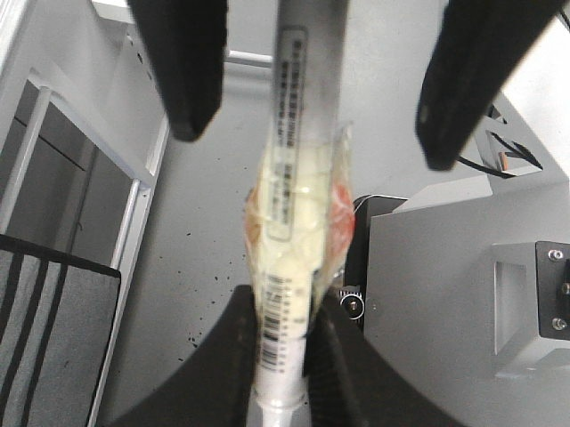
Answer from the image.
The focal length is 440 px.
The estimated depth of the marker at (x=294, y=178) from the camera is 9 cm.
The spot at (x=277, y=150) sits 9 cm from the camera.
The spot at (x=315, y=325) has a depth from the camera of 10 cm.
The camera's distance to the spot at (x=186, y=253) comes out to 107 cm.
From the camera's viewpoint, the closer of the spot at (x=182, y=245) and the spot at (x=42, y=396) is the spot at (x=42, y=396).
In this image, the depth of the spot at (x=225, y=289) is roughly 104 cm.
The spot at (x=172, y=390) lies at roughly 7 cm from the camera.
